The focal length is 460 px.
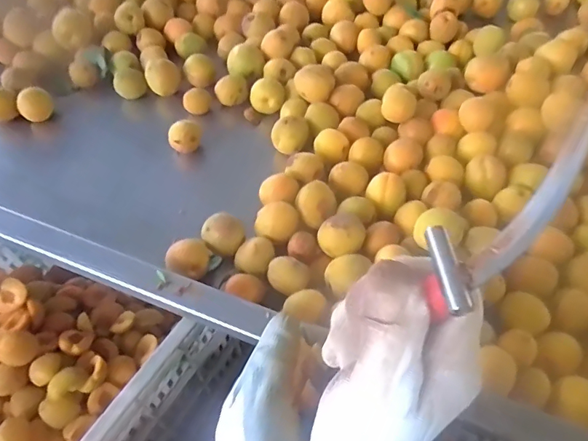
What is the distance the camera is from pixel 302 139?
52.1 centimetres

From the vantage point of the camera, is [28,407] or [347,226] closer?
[347,226]

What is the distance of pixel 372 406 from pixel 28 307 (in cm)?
59.5

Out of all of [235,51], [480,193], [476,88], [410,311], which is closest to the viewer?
[410,311]

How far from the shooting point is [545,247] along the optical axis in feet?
1.34

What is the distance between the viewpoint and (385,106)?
51.6cm

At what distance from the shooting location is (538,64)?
0.52 meters

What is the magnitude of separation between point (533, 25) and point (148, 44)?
51.4 centimetres

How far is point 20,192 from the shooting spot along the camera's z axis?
0.56 metres

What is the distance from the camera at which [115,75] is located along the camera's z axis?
58.7 centimetres

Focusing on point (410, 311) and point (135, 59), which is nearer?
point (410, 311)

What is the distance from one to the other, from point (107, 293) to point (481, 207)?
1.760ft

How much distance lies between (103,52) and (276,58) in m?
0.23

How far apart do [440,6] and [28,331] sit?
693 millimetres

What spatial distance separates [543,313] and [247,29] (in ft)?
1.62

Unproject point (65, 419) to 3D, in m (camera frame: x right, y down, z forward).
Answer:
(-0.277, 0.241, 0.562)

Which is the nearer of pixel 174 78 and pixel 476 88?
pixel 476 88

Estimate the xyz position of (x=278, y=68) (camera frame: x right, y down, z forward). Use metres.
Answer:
(-0.020, -0.190, 0.580)

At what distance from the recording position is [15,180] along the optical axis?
0.56 meters

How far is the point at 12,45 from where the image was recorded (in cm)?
64.6

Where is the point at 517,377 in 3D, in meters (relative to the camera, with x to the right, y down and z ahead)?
(0.169, 0.119, 0.352)

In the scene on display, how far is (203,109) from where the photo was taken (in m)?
0.57

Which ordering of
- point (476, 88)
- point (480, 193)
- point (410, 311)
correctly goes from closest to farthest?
point (410, 311) → point (480, 193) → point (476, 88)
